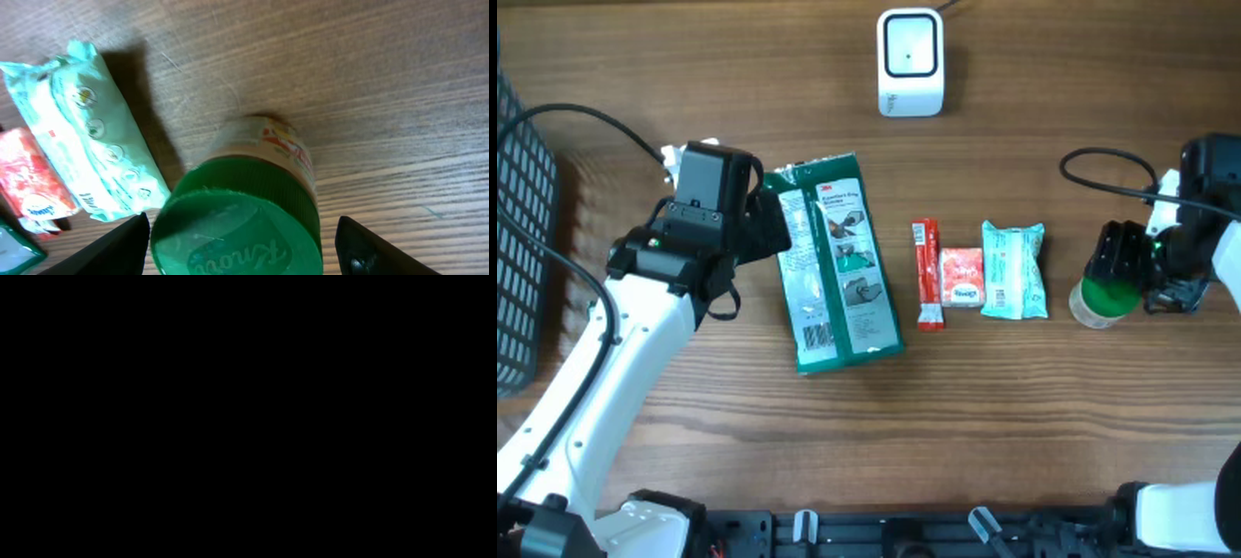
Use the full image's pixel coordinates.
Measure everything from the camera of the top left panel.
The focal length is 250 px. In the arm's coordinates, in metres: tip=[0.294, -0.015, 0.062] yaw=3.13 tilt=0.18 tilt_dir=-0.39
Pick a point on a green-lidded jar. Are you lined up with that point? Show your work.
Green-lidded jar: pixel (286, 153)
Going straight down, the gripper lands at: (241, 227)
Error right in the image: about 0.016 m
Error up in the image: about 0.018 m
Image right, in the arm's axes = (cos(yaw), sin(yaw)) = (cos(3.13), sin(3.13)) = (-1.000, 0.012)
Image up, in the arm's axes = (-sin(yaw), cos(yaw)) = (-0.012, -1.000)
Move = error right * image right + error up * image up = 0.016 * (-1.000, 0.012) + 0.018 * (-0.012, -1.000) = (-0.016, -0.018) m
Target = tip + move = (0.294, -0.015) + (-0.016, -0.018) = (0.278, -0.033) m
Length of the move = sqrt((-0.016)^2 + (-0.018)^2) = 0.024 m
Lined up (within 0.02 m)? 0.024 >= 0.02, so no
